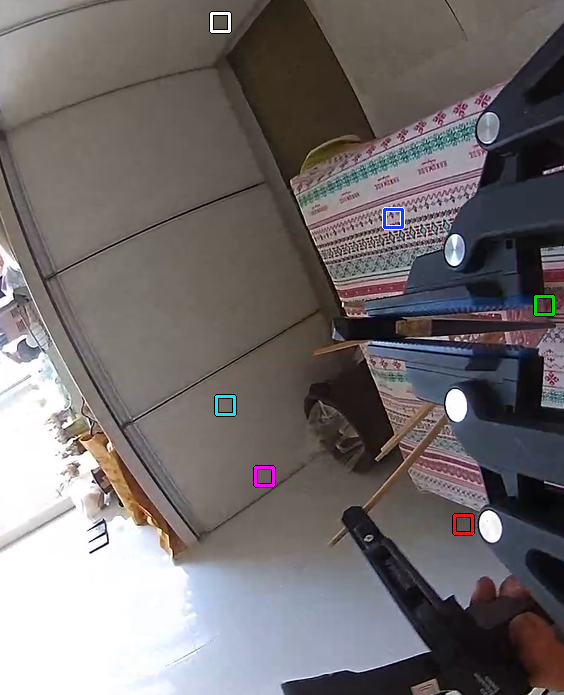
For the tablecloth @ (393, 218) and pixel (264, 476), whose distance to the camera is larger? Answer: It would be pixel (264, 476).
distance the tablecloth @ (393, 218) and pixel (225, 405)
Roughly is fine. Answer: The distance is about 0.70 meters.
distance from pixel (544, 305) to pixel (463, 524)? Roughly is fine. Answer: Roughly 0.56 meters.
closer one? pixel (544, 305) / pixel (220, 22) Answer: Pretty sure it's pixel (544, 305).
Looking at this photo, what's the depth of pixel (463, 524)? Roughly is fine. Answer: Roughly 0.70 meters.
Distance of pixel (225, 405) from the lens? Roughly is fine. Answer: Looks like 1.02 meters.
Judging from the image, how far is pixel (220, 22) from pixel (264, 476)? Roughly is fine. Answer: Around 1.21 meters, point to point.
